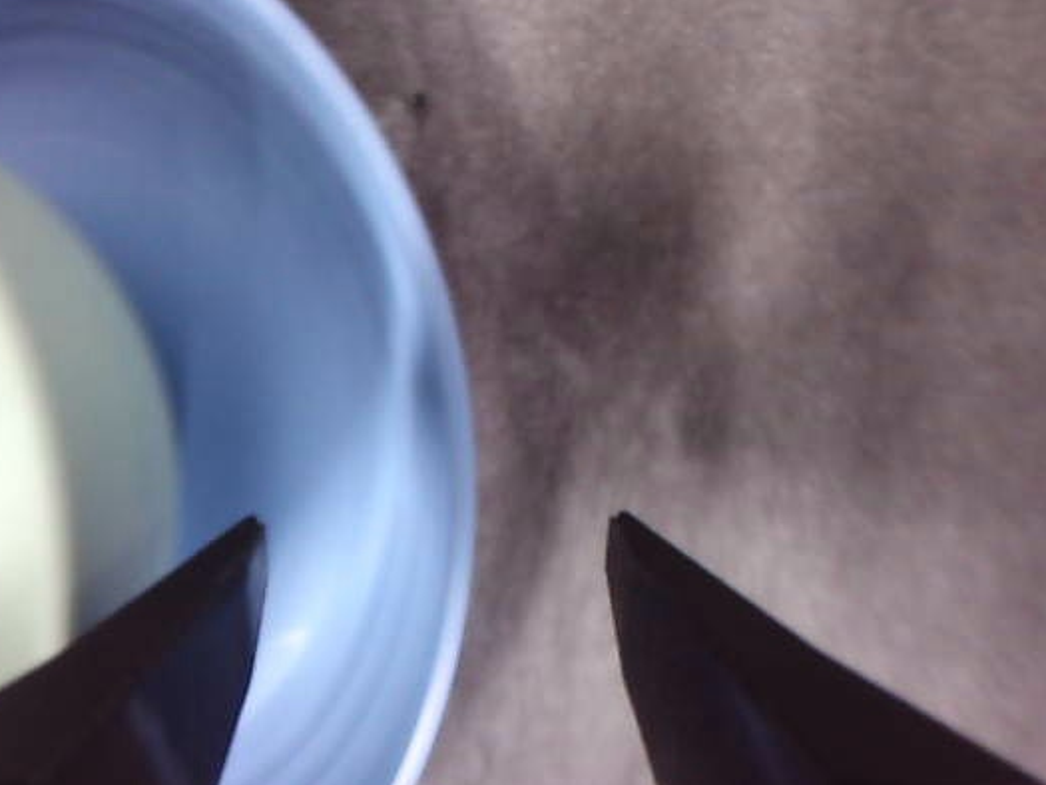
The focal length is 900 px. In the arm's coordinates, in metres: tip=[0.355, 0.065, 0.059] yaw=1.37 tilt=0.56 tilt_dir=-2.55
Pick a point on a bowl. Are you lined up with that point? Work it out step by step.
Bowl: at (50, 18)
Spot straight below the gripper: (484, 522)
Offset right in the image ≈ -0.092 m
Offset up in the image ≈ 0.091 m
Image right, in the arm's axes = (cos(yaw), sin(yaw)) = (cos(1.37), sin(1.37)) = (0.199, 0.980)
Image up, in the arm's axes = (-sin(yaw), cos(yaw)) = (-0.980, 0.199)
Move = offset right × image right + offset up × image up = -0.092 × (0.199, 0.980) + 0.091 × (-0.980, 0.199) = (-0.107, -0.072) m
New position = tip + move = (0.355, 0.065) + (-0.107, -0.072) = (0.248, -0.007) m
Distance to move = √((-0.107)² + (-0.072)²) = 0.129 m
Lined up (within 0.02 m)? 0.129 ≥ 0.02, so no
